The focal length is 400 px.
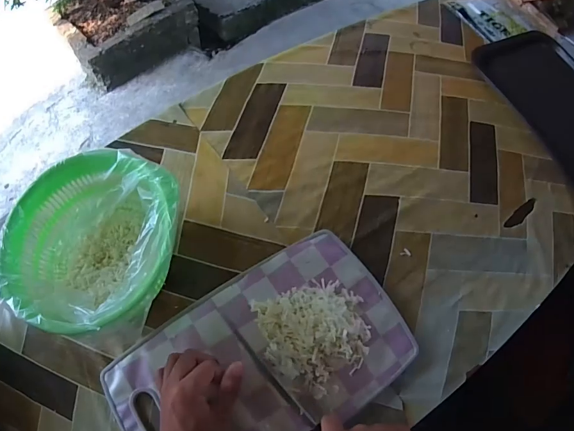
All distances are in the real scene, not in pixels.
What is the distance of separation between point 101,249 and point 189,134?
0.23 m

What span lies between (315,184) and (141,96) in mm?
1797

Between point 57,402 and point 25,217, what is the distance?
25.0cm

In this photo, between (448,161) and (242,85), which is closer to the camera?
(448,161)

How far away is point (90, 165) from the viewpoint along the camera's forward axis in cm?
43.9

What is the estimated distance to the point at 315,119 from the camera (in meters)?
0.62

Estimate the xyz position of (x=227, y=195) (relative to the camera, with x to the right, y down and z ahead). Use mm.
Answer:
(-84, -29, 557)

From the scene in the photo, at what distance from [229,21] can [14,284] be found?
231.3 centimetres

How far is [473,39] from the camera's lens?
2.429ft

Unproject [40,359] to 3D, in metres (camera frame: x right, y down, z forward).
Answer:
(-0.339, 0.194, 0.440)

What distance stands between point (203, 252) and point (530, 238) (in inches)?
19.55

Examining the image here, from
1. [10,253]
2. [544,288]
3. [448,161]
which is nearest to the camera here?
[10,253]

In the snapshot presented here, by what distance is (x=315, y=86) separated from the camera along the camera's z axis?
650mm

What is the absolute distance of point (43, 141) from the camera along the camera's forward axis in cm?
194.9

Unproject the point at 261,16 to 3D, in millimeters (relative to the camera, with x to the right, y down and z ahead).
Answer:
(-132, -1300, 2331)

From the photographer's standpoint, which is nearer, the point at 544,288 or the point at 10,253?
the point at 10,253

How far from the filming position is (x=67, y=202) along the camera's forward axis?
47.2 cm

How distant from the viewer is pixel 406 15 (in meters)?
0.77

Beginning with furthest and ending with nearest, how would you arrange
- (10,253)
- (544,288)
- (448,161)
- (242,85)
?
(242,85), (448,161), (544,288), (10,253)

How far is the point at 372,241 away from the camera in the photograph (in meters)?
0.52

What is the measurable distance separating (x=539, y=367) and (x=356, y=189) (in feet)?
2.63

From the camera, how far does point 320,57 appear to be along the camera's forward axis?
0.69 metres
